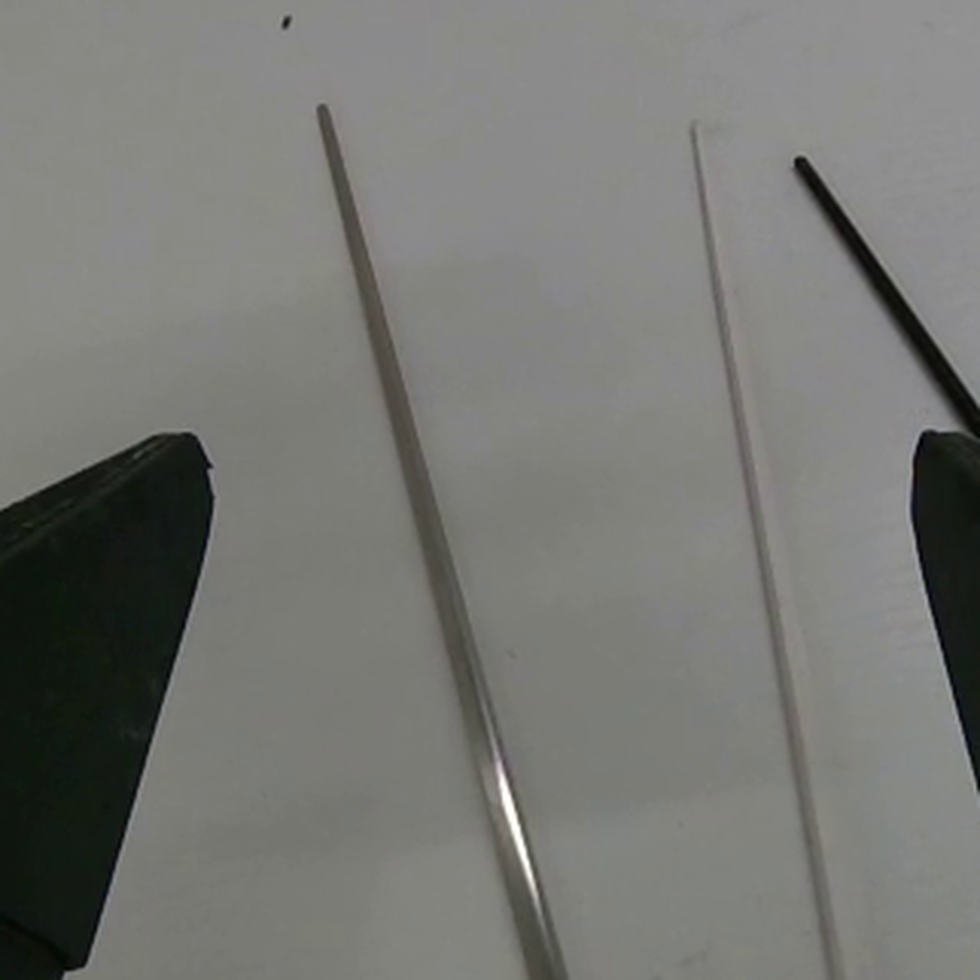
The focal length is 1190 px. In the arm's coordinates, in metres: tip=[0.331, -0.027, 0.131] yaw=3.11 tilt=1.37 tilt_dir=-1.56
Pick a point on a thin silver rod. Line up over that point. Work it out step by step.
Thin silver rod: at (482, 725)
Where the gripper would land: (690, 658)
Error right in the picture ≈ -0.046 m
Error up in the picture ≈ -0.011 m
Picture right, in the arm's axes = (cos(yaw), sin(yaw)) = (cos(3.11), sin(3.11)) = (-1.000, 0.032)
Picture up, in the arm's axes = (-sin(yaw), cos(yaw)) = (-0.032, -1.000)
Move = error right * picture right + error up * picture up = -0.046 * (-1.000, 0.032) + (-0.011) * (-0.032, -1.000) = (0.046, 0.010) m
Target = tip + move = (0.331, -0.027) + (0.046, 0.010) = (0.377, -0.017) m
Distance to move = sqrt(0.046^2 + 0.010^2) = 0.047 m
Lined up to begin with (within 0.02 m)? 0.047 >= 0.02, so no
